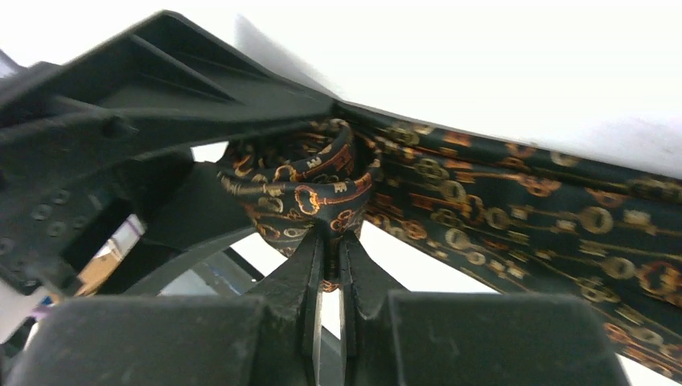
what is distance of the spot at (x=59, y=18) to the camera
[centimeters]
29.2 centimeters
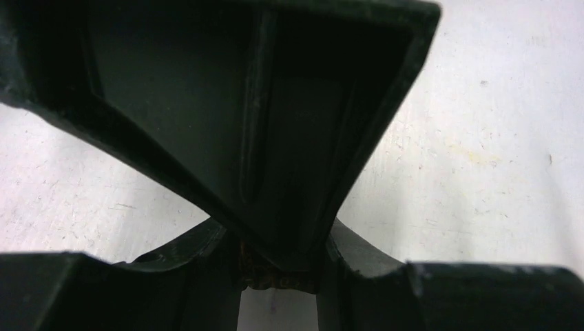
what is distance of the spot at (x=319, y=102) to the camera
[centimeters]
5.2 centimeters
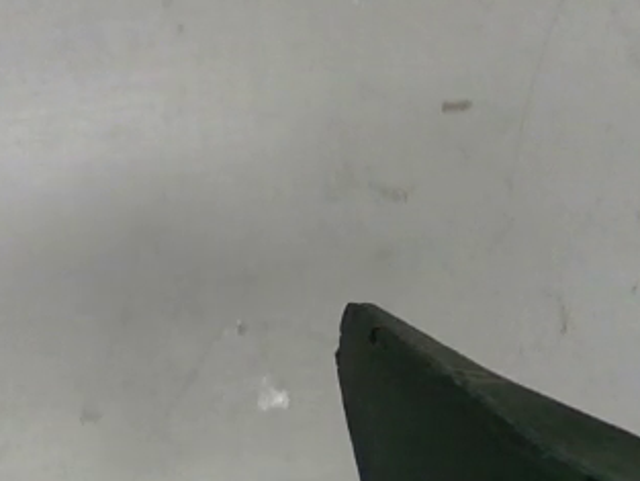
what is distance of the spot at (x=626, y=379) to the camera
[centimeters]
39.9 centimeters
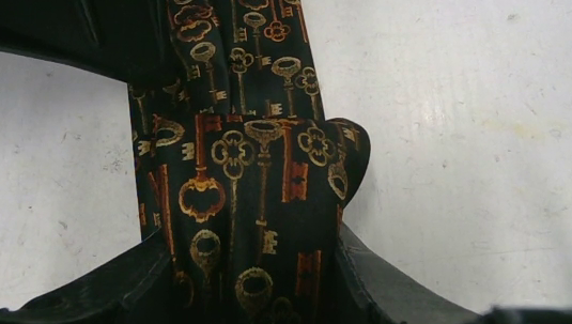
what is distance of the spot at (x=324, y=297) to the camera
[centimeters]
11.0 centimeters
